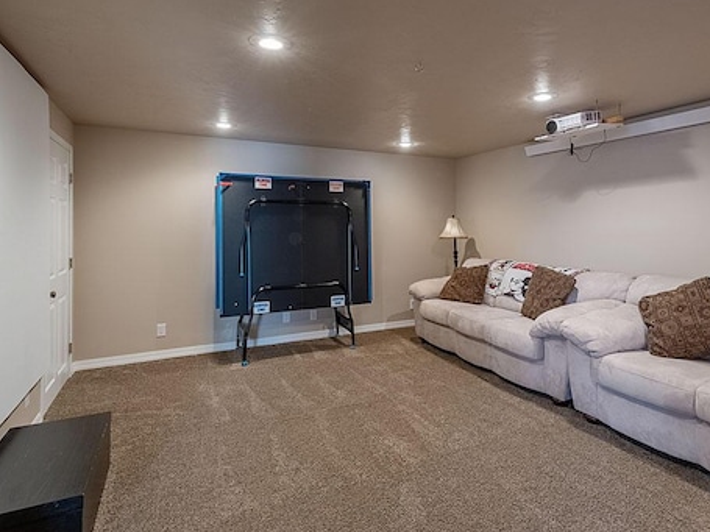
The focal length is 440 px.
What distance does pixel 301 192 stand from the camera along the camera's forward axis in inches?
191

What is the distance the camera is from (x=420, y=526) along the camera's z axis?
192 cm

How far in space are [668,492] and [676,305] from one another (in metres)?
1.26

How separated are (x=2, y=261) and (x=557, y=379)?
3480 mm

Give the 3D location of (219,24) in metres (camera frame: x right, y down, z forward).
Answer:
(-0.65, -1.18, 2.28)

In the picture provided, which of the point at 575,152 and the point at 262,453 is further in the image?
the point at 575,152

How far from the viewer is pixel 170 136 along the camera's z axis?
15.6 ft

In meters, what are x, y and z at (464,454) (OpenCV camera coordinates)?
(0.65, 1.12, 2.52)

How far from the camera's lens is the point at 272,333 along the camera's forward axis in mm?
5276

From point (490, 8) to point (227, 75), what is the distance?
1.76 metres

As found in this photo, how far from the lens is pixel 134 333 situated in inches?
184

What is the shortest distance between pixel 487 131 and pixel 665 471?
3.39m

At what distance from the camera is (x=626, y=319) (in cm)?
293

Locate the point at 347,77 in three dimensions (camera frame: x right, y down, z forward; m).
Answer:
(-0.04, -1.25, 2.98)

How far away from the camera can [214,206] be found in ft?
16.1

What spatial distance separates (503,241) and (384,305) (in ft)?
5.76

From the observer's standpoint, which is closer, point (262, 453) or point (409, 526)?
point (409, 526)

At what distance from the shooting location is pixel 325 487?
7.49 ft

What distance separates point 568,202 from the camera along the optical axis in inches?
175

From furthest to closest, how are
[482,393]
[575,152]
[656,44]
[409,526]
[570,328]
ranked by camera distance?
[575,152] → [482,393] → [570,328] → [656,44] → [409,526]

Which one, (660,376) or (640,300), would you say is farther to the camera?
(640,300)

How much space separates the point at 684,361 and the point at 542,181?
2706mm

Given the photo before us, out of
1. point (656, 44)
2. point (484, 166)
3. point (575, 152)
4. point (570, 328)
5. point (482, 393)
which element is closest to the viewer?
point (656, 44)
